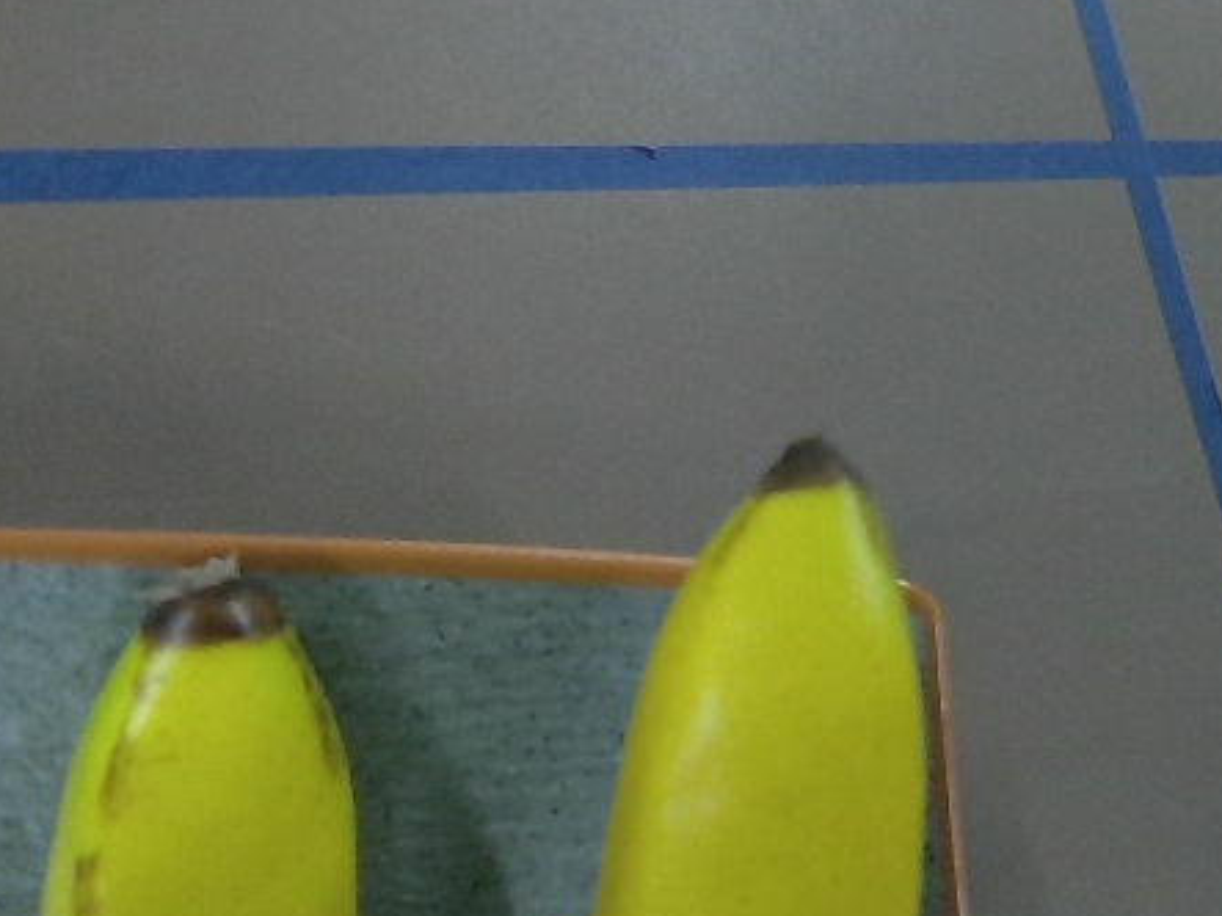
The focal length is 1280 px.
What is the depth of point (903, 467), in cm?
28.0
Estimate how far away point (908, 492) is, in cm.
27.9
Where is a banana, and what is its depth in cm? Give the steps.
Pixel: (759, 889)
Edges: (625, 760), (925, 777)
Apparent size = √((925 - 625)² + (777 - 760)²) = 300 px
Physical size ≈ 3.1 cm
Distance from the camera = focal length · physical size / apparent size = 1280 · 3.1 / 300 = 13.2 cm
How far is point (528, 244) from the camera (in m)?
0.261
